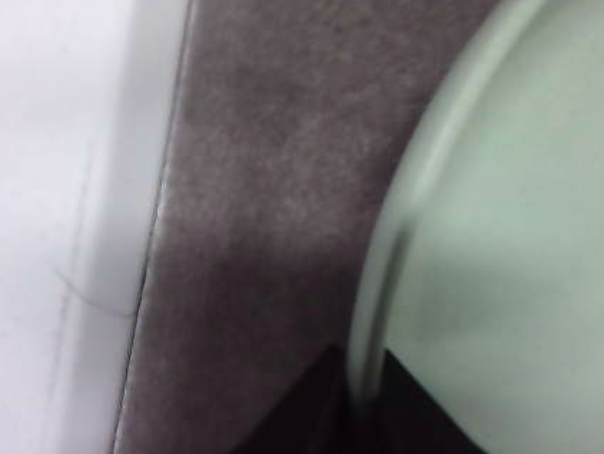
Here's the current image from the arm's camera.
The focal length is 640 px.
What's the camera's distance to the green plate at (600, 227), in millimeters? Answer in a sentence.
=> The distance between the lens and the green plate at (600, 227) is 143 millimeters.
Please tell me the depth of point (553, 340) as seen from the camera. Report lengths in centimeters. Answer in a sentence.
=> The depth of point (553, 340) is 15 centimeters.
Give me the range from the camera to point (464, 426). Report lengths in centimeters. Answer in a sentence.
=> Along the camera's viewing axis, point (464, 426) is 14 centimeters out.
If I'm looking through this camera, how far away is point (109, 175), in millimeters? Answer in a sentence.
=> From where the picture was taken, point (109, 175) is about 158 millimeters away.
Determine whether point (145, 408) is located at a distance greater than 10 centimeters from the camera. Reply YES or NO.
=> YES
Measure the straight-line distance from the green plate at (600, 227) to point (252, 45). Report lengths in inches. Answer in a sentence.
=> The actual distance between the green plate at (600, 227) and point (252, 45) is close to 4 inches.
